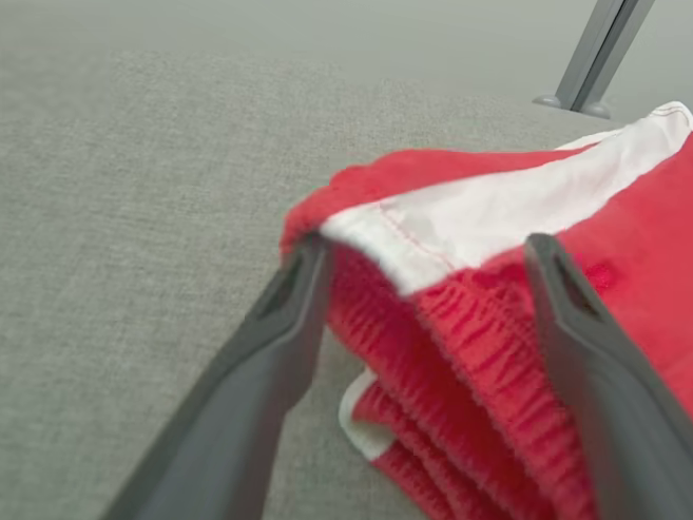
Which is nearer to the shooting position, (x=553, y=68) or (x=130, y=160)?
(x=130, y=160)

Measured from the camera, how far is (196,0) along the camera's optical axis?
0.586 meters

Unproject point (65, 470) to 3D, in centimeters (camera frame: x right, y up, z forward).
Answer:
(-6.5, -4.9, 13.9)

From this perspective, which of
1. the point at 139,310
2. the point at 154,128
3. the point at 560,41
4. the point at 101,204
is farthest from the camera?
the point at 560,41

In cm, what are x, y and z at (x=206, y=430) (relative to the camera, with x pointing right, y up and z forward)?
(-1.6, -2.0, 6.9)

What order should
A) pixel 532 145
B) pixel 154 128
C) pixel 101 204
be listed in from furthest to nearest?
pixel 532 145
pixel 154 128
pixel 101 204

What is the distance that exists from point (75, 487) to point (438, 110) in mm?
242

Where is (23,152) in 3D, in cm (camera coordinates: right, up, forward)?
(-12.0, 4.1, 21.5)

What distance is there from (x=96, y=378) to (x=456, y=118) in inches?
8.61

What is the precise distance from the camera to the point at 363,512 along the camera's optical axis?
0.138 meters

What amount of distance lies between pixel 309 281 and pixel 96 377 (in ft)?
0.299

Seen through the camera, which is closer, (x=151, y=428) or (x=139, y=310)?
(x=151, y=428)

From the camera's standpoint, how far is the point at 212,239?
0.636 feet

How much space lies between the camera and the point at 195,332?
168 millimetres

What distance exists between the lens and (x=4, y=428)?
14.4 cm

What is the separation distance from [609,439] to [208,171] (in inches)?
7.46

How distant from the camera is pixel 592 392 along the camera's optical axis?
70mm

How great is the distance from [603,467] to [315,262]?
0.057 metres

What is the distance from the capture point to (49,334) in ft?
0.532

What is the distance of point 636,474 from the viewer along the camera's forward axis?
0.193 ft

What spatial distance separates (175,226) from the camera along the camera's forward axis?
19.7 centimetres

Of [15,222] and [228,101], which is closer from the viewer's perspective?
[15,222]

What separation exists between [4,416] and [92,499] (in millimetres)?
32
